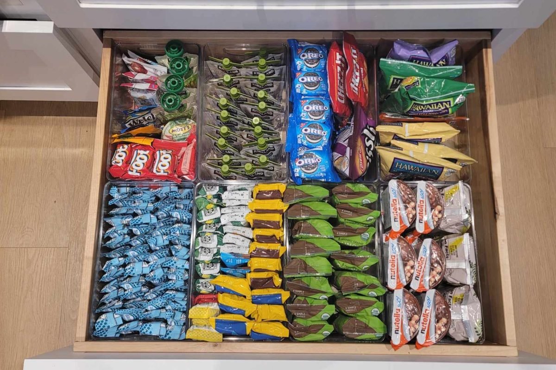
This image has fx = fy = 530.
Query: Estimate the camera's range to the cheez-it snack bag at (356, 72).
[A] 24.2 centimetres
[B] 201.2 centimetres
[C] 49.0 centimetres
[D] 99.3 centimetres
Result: D
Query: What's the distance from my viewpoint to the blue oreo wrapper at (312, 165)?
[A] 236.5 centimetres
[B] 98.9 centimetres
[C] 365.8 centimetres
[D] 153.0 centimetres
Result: B
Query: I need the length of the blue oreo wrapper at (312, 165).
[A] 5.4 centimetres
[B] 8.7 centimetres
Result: B
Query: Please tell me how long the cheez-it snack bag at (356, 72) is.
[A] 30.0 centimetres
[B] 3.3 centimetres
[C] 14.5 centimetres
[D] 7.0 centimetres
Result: C
